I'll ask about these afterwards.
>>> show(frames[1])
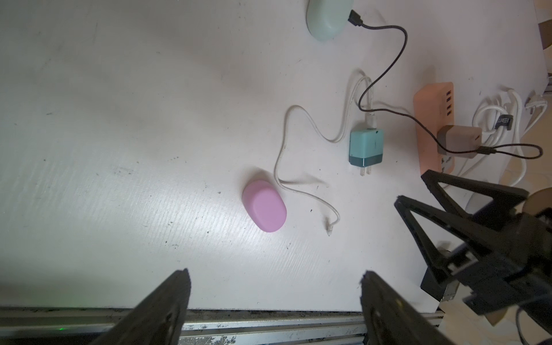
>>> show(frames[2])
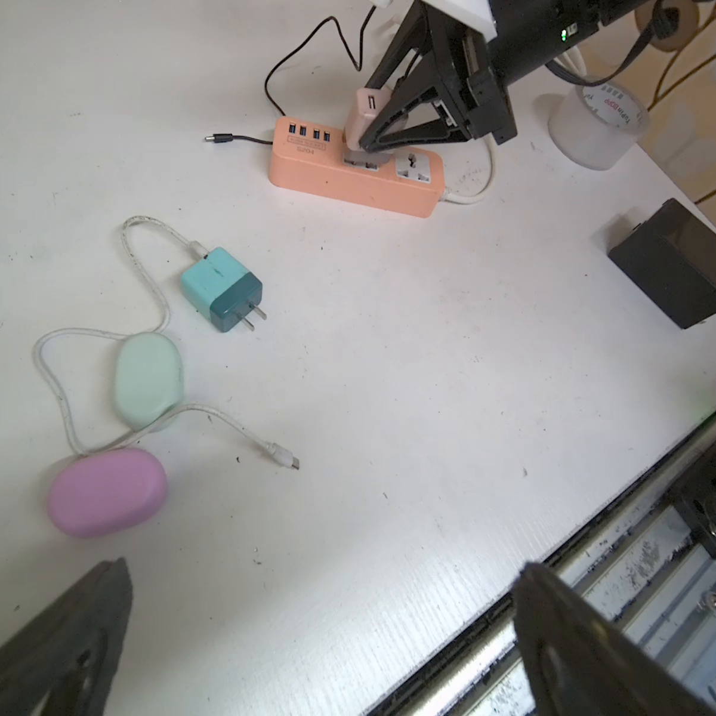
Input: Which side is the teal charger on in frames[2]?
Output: Left.
